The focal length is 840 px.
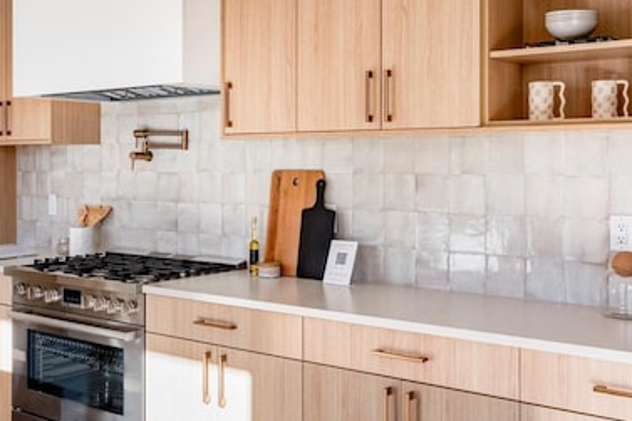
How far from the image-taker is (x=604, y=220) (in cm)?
273

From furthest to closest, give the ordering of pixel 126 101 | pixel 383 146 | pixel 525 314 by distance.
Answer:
pixel 126 101 → pixel 383 146 → pixel 525 314

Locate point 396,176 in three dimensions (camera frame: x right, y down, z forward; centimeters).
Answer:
(30, -13, 317)

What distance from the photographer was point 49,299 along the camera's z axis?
11.5 feet

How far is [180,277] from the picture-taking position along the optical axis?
3.27 meters

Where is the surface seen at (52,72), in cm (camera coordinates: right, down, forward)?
(-115, -60, 358)

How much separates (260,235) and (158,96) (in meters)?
0.80

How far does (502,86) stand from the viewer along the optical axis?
270cm

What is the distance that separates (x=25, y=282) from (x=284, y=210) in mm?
1187

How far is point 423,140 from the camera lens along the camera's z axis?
10.2 feet

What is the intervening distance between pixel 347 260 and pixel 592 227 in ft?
2.92

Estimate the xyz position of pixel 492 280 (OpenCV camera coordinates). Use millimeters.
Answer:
(607, 241, 2951)

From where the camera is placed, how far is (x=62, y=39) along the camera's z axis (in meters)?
3.52

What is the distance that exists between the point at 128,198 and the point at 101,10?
107 cm

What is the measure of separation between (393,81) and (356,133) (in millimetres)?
232

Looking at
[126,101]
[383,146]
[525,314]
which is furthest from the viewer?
[126,101]

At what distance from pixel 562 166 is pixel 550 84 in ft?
1.00

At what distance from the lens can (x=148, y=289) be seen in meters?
3.09

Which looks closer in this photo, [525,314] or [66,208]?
[525,314]

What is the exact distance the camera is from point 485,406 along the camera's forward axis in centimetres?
232

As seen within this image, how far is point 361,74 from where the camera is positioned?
2861mm

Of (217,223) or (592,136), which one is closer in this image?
(592,136)

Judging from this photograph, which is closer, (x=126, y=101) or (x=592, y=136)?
(x=592, y=136)
